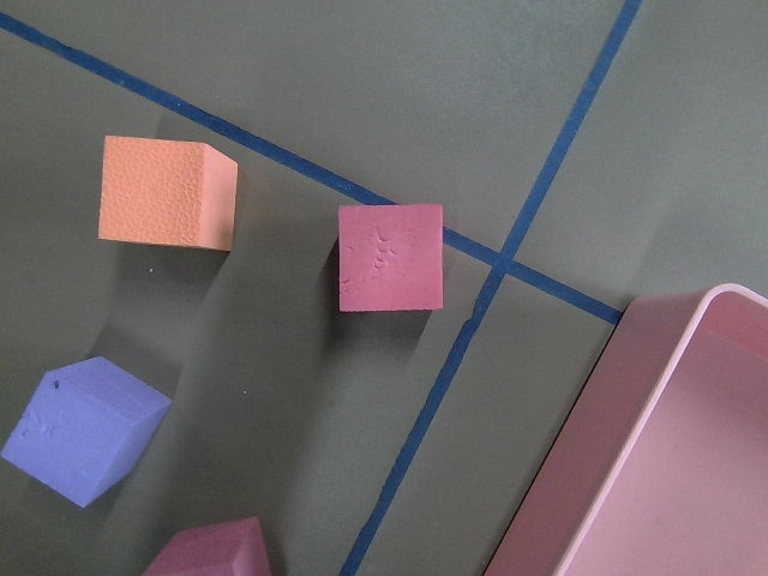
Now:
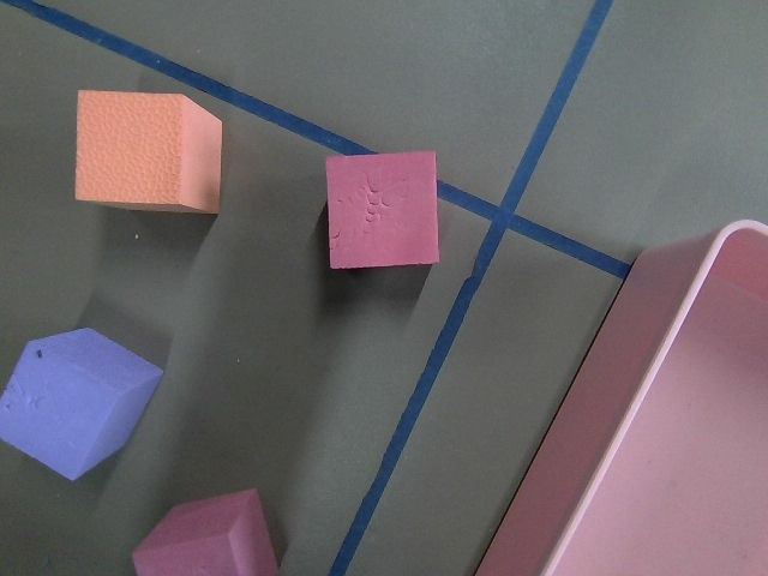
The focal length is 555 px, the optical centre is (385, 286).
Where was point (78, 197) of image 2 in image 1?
[101, 236]
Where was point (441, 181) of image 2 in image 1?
[444, 228]
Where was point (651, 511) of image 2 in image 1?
[637, 549]
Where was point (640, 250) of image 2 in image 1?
[631, 298]
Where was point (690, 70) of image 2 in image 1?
[682, 130]
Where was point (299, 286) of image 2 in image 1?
[306, 322]
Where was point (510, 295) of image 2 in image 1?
[508, 337]
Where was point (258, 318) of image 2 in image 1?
[265, 352]
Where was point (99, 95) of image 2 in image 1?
[125, 140]
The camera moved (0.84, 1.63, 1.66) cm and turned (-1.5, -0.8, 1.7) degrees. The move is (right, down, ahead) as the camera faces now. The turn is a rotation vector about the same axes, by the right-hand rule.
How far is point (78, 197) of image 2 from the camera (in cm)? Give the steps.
In image 1: (101, 236)
Lens distortion: small
With the camera's turn undone = (101, 236) rotated by (1.5, 0.8, -1.7) degrees = (108, 230)
Disparity in y = 230 − 197 = 33 px
Pixels from centre = 230 − 286 = -56 px
Depth = (focal length × move down − pixels from centre × move ahead) ÷ disparity = (555 × 1.63 − (-56) × 1.66) ÷ 33 = (904.65 − (-92.96)) ÷ 33 = 997.61 ÷ 33 = 30.2 cm
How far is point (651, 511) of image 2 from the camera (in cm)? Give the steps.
In image 1: (637, 549)
Lens distortion: small
With the camera's turn undone = (637, 549) rotated by (1.5, 0.8, -1.7) degrees = (651, 525)
Disparity in y = 525 − 511 = 14 px
Pixels from centre = 525 − 286 = 239 px
Depth = (focal length × move down − pixels from centre × move ahead) ÷ disparity = (555 × 1.63 − 239 × 1.66) ÷ 14 = (904.65 − 396.74) ÷ 14 = 507.91 ÷ 14 = 36.3 cm
